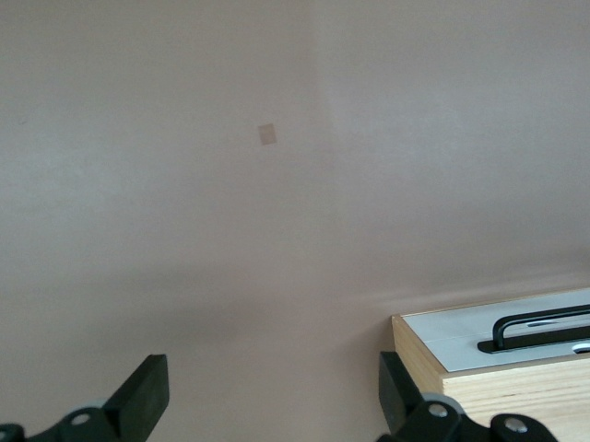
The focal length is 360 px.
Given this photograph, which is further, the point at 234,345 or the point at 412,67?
the point at 234,345

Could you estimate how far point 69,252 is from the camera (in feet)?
1.866

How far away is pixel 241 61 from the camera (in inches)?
21.40

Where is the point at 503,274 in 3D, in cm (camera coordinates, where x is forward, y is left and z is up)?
(57.6, -33.4, -8.1)

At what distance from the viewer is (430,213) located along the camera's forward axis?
56.6 centimetres

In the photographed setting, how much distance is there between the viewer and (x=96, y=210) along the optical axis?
0.563 m

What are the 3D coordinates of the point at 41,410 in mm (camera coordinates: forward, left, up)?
(591, 428, -309)

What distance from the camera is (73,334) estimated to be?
580mm

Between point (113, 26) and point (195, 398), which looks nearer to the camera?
point (113, 26)

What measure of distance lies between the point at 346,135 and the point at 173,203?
11.44 inches

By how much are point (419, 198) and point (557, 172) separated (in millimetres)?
222

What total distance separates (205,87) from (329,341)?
44.8 cm

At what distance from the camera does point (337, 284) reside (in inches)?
22.66

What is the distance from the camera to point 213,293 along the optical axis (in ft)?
1.888

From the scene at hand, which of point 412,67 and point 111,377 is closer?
point 412,67

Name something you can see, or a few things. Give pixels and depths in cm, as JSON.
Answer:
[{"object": "handle", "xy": [539, 317], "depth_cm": 41.1}]

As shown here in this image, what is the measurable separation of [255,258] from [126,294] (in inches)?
8.58

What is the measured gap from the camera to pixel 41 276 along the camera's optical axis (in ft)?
1.876
